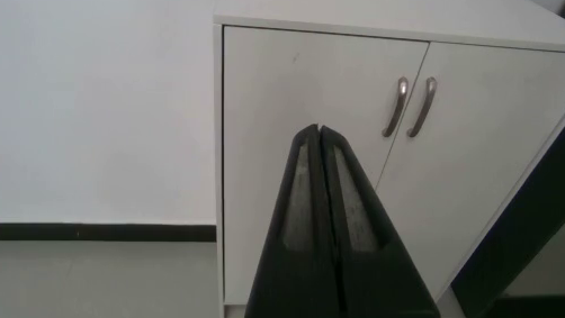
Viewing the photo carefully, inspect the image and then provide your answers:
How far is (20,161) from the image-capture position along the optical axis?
774 millimetres

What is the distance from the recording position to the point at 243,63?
383 mm

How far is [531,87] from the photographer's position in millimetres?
443

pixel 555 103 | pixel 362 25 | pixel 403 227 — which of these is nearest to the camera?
pixel 362 25

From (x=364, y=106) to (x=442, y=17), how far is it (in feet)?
0.465

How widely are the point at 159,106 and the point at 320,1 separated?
411mm

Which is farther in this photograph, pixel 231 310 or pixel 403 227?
pixel 231 310

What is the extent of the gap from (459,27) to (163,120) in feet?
1.799

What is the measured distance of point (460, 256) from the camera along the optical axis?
0.681 meters

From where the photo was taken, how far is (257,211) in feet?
1.751

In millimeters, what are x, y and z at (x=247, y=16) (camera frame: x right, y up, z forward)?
(-34, 139, 353)

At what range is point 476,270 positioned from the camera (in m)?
0.857

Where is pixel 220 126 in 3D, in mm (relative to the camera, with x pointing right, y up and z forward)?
(-72, 38, 422)

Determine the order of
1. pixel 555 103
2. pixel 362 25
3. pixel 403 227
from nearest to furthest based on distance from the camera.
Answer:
pixel 362 25, pixel 555 103, pixel 403 227

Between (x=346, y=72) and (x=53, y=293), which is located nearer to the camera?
(x=346, y=72)

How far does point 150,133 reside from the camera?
74.9 centimetres

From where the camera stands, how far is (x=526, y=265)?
0.721 m

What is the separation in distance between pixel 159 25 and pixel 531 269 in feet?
2.799

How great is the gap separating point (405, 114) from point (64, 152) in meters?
0.684

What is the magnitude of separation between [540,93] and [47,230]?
3.389 ft

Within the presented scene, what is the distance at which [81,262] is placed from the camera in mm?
892

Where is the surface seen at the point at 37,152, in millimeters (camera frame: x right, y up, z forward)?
(-506, 15, 762)

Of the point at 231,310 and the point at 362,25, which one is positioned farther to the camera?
the point at 231,310
